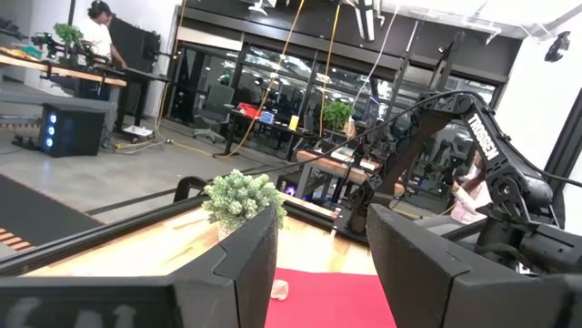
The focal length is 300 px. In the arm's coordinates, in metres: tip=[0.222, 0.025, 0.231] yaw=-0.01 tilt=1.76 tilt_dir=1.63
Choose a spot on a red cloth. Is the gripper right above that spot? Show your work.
Red cloth: pixel (334, 300)
Spot straight below the gripper: below the picture
Gap right in the picture: about 0.132 m
Gap up in the picture: about 0.338 m
Picture right, in the arm's axes = (cos(yaw), sin(yaw)) = (cos(-0.01), sin(-0.01)) = (1.000, -0.010)
Picture up, in the arm's axes = (-sin(yaw), cos(yaw)) = (0.010, 1.000)
Move = gap right * picture right + gap up * picture up = 0.132 * (1.000, -0.010) + 0.338 * (0.010, 1.000) = (0.135, 0.337) m
Target = tip + move = (0.222, 0.025) + (0.135, 0.337) = (0.357, 0.362) m
Length of the move = sqrt(0.135^2 + 0.337^2) = 0.363 m
Lined up (within 0.02 m)? 0.363 >= 0.02, so no
